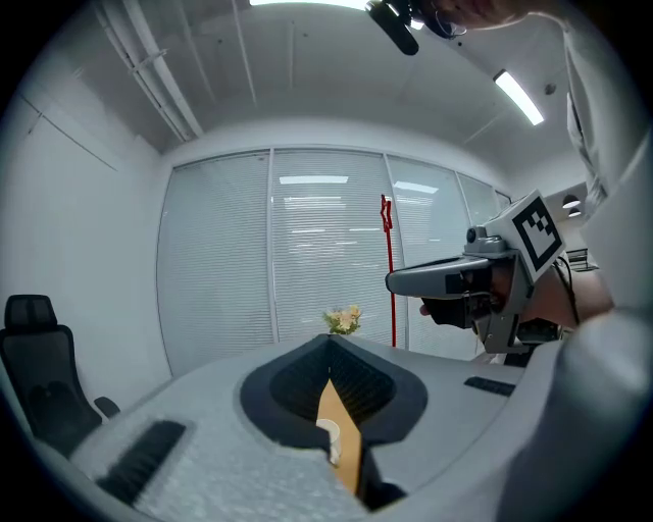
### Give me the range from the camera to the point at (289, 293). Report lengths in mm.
Approximately 1092 mm

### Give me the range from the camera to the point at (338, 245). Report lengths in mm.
Approximately 1179 mm

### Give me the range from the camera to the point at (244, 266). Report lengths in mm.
Approximately 1078 mm

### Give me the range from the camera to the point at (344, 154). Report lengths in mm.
Approximately 1294 mm

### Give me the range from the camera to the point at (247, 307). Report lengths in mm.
Approximately 1048 mm

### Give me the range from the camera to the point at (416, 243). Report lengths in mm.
Approximately 1279 mm

